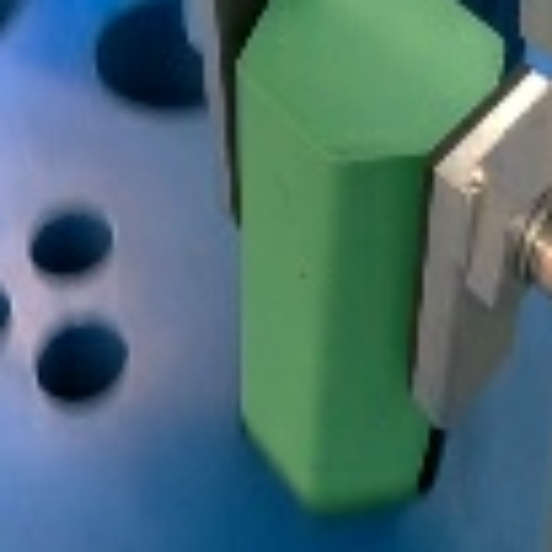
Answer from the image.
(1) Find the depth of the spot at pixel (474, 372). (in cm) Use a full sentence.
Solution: The spot at pixel (474, 372) lies at roughly 14 cm from the camera.
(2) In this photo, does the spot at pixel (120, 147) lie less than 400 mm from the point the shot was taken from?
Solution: Yes
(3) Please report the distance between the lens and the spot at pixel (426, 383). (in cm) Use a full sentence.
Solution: The camera is separated from the spot at pixel (426, 383) by 14 cm.
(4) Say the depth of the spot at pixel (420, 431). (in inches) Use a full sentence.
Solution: The camera sees the spot at pixel (420, 431) at a depth of 6 in.
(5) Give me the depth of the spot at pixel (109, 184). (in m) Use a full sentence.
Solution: The depth of the spot at pixel (109, 184) is 0.20 m.
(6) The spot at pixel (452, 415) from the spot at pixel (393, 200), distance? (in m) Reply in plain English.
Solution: Straight-line distance, the spot at pixel (452, 415) to the spot at pixel (393, 200): 0.03 m.
